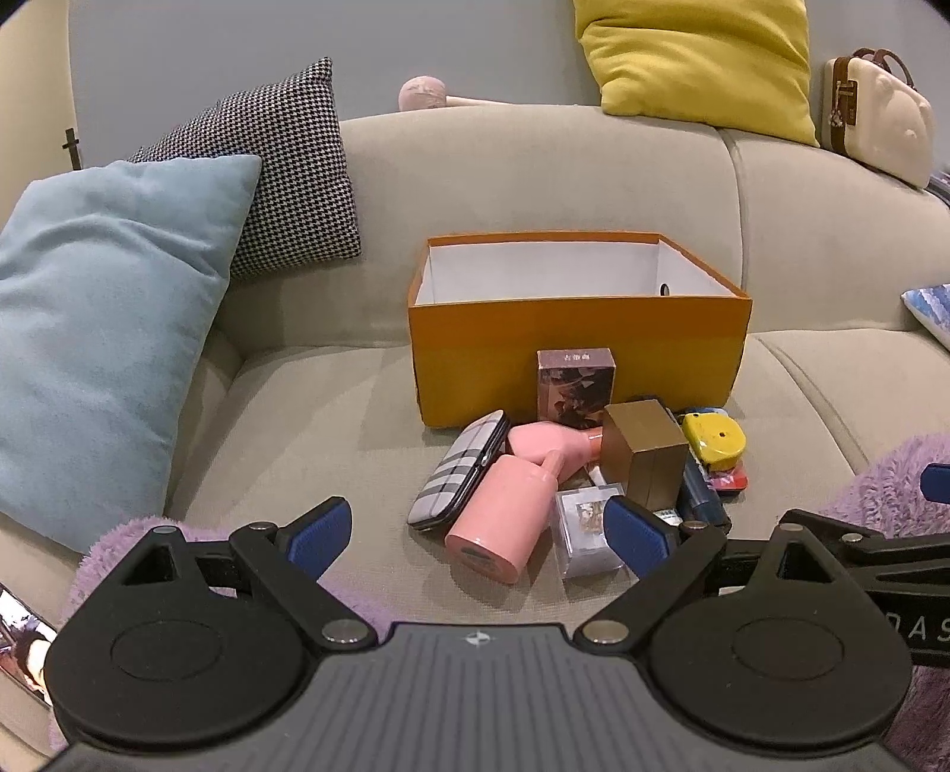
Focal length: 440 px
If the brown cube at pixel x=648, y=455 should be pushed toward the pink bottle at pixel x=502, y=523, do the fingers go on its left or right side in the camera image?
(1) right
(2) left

1

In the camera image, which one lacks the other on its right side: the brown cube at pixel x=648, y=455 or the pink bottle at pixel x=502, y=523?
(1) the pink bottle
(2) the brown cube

2

